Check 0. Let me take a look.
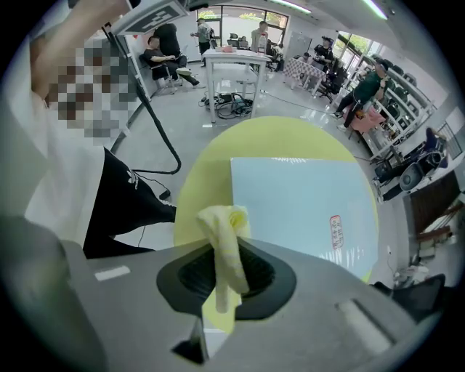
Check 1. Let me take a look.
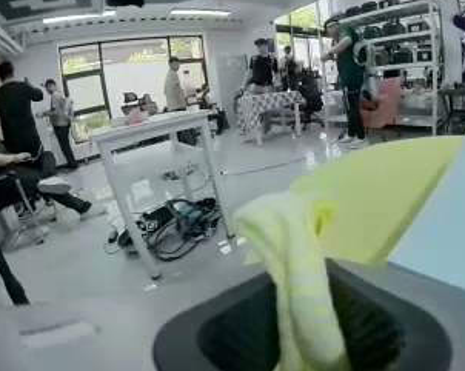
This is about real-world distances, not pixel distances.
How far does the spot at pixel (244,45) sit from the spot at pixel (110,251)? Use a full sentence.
The estimated distance from the spot at pixel (244,45) to the spot at pixel (110,251) is 5842 mm.
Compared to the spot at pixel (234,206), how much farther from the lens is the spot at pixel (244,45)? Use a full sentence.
The range offset of the spot at pixel (244,45) beyond the spot at pixel (234,206) is 3725 mm.
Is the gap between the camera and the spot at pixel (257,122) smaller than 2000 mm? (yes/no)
no
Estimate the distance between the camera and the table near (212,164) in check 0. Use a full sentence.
The distance from the camera to the table near (212,164) in check 0 is 218 mm.
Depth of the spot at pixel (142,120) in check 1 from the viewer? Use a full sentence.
The camera's distance to the spot at pixel (142,120) in check 1 comes out to 1251 mm.
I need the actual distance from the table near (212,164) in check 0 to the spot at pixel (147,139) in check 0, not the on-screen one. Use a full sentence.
Measured in 3D, the distance from the table near (212,164) in check 0 to the spot at pixel (147,139) in check 0 is 1526 mm.
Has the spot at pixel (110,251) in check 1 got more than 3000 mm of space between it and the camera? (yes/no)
no
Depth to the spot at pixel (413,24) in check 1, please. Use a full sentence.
The camera sees the spot at pixel (413,24) in check 1 at a depth of 1978 mm.
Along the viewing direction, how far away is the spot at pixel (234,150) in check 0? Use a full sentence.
The spot at pixel (234,150) in check 0 has a depth from the camera of 234 mm.
